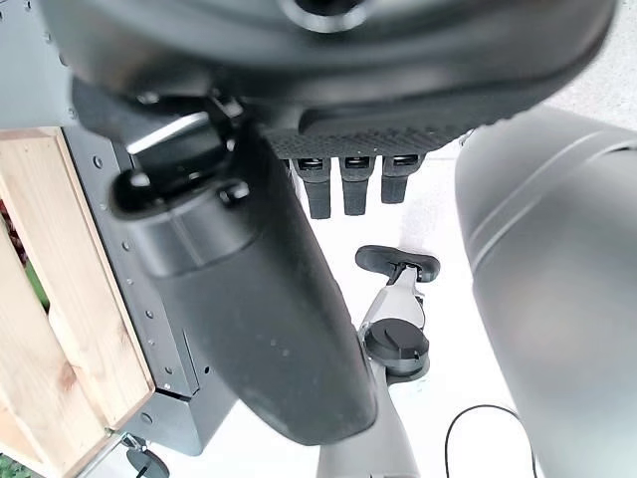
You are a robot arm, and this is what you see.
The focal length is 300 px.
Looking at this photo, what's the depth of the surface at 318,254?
About 8.1 cm.
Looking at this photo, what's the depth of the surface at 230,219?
About 6.0 cm.
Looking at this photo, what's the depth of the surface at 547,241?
About 15.4 cm.
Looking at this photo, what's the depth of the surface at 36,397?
About 31.7 cm.
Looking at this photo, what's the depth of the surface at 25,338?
About 30.6 cm.
